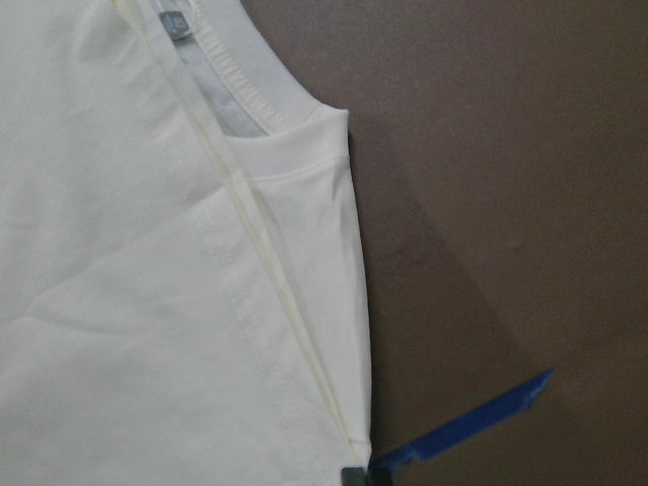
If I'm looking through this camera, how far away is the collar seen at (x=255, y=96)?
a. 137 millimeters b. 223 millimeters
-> b
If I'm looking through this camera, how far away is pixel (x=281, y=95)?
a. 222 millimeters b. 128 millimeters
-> a
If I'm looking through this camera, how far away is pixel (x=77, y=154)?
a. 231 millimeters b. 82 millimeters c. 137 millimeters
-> a
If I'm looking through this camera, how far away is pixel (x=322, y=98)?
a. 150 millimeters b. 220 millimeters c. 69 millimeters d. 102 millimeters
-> b
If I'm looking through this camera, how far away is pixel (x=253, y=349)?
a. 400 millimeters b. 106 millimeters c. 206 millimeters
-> c
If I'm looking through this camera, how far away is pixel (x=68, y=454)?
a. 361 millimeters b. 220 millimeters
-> b
